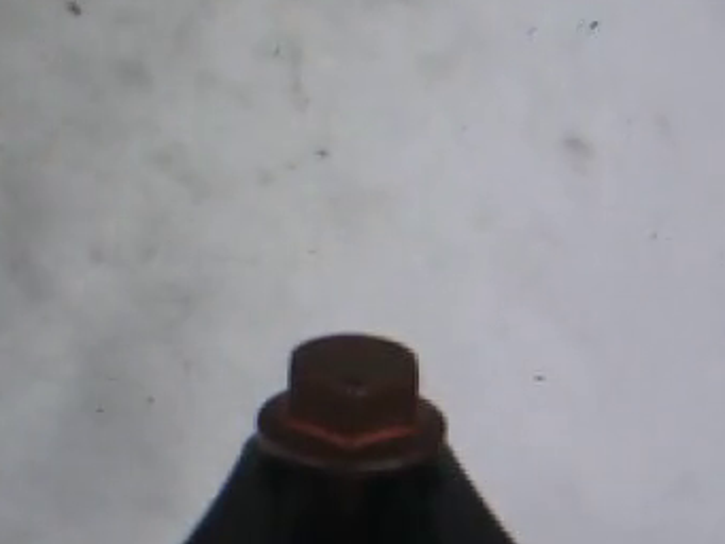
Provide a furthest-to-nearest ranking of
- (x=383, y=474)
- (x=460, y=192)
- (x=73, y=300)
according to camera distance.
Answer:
(x=460, y=192)
(x=73, y=300)
(x=383, y=474)

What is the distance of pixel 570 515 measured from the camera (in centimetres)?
27.4

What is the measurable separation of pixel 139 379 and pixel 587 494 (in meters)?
0.120

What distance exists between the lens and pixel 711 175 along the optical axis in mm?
311

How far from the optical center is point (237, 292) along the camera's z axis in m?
0.256

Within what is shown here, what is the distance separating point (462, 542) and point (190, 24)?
0.199 meters

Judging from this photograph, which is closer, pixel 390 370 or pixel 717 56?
pixel 390 370

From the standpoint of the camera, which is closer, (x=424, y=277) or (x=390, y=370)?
(x=390, y=370)

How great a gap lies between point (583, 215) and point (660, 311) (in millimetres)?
34

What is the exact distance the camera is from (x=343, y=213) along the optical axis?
269 millimetres

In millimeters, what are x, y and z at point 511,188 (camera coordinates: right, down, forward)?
(41, -23, 287)

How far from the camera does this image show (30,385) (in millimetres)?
236

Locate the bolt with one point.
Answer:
[353, 387]

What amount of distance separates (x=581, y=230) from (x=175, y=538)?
13.6 centimetres

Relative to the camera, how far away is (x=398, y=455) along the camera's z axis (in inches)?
4.11

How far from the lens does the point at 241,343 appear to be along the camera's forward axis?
25.4cm

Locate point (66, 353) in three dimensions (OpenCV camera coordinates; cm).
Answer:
(-6.8, 1.9, 24.0)

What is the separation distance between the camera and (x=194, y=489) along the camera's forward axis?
0.244m
